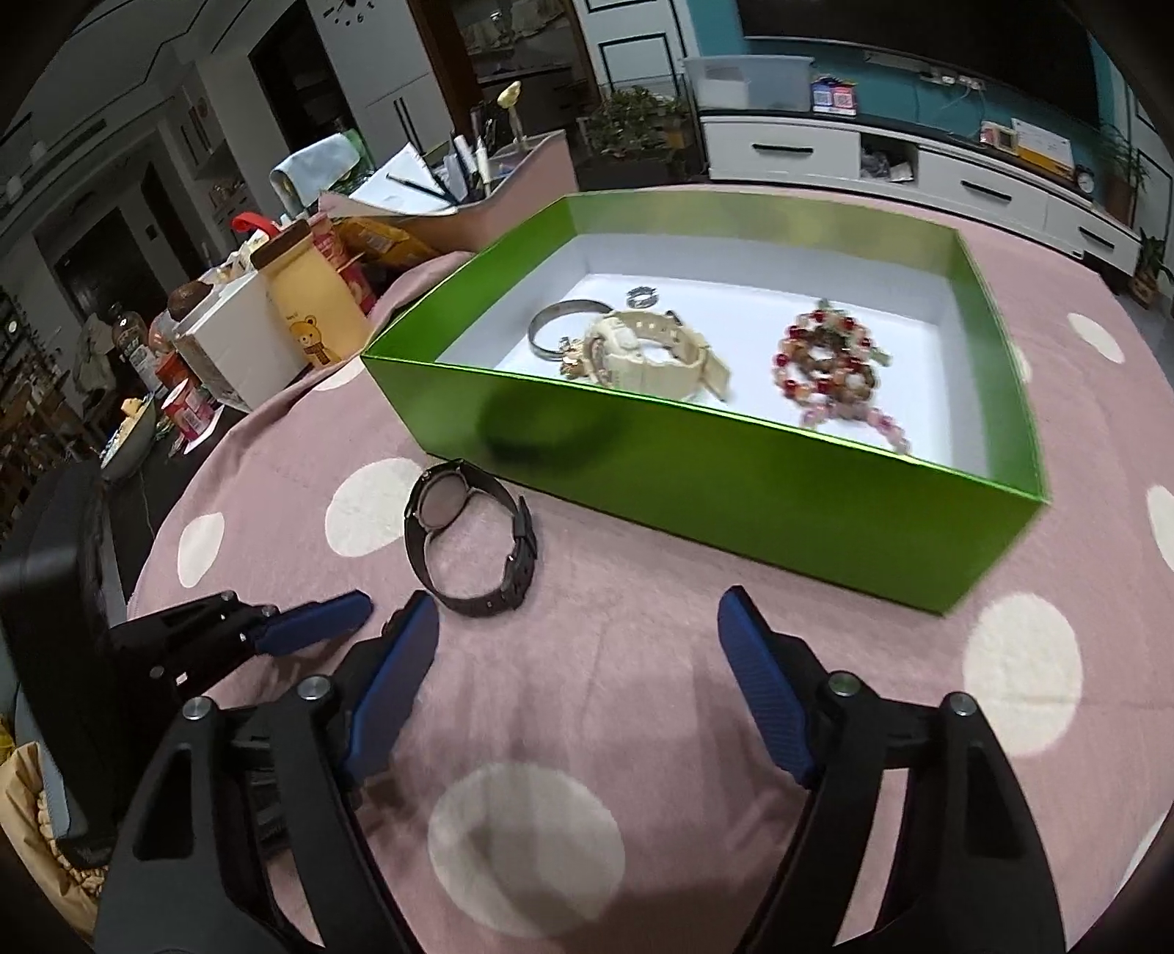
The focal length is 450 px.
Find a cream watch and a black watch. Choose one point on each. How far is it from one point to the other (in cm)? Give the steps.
Cream watch: at (609, 356), depth ≈ 20.6 cm
Black watch: at (442, 492), depth ≈ 20.2 cm
Gap across the image ≈ 10.0 cm
Depth gap = 20.6 − 20.2 = 0.4 cm
Distance = √(gap across the image² + depth gap²) = √(10.0² + 0.4²) = 10.0 cm
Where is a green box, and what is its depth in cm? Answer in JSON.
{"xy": [910, 531], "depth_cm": 10.6}
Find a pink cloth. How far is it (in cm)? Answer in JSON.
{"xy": [605, 684], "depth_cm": 14.9}
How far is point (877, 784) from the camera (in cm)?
4.4
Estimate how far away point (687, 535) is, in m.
0.174
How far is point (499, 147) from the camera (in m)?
0.449
